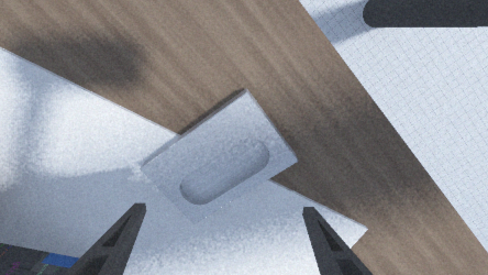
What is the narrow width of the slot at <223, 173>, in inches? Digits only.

0.8

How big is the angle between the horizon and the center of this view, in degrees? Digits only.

66

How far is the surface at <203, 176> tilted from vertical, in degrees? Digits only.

90

